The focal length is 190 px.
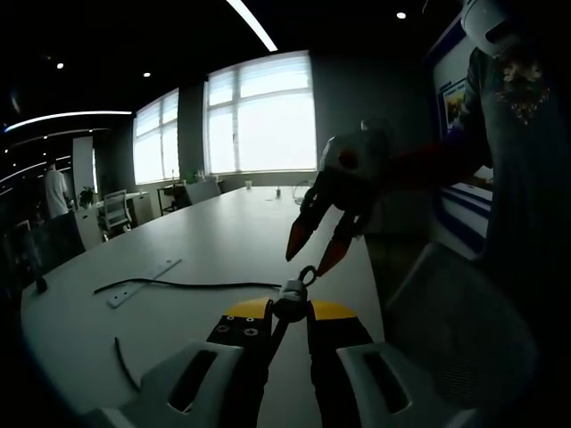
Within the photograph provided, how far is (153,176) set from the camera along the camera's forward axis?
353.5 cm

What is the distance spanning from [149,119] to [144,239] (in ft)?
14.391

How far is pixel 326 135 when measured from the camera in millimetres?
2213

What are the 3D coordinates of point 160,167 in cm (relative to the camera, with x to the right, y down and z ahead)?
(-282.5, -106.5, 337.8)

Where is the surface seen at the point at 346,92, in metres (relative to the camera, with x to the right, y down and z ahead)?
(0.744, -1.576, 1.963)

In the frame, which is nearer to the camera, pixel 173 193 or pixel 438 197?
pixel 438 197

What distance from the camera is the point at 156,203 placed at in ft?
11.728

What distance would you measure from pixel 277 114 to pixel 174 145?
225.7 centimetres

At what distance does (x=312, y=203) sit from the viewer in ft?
0.808

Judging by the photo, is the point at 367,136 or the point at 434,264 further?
the point at 434,264

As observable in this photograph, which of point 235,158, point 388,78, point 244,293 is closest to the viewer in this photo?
point 244,293

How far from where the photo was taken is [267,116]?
2444 mm

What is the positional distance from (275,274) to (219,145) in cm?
287.4

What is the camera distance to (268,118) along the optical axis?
2.442 metres

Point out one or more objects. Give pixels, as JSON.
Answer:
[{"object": "gland", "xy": [290, 297]}]

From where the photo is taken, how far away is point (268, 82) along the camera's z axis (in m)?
2.283

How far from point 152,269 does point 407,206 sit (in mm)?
2664

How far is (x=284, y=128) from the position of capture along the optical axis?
95.34 inches
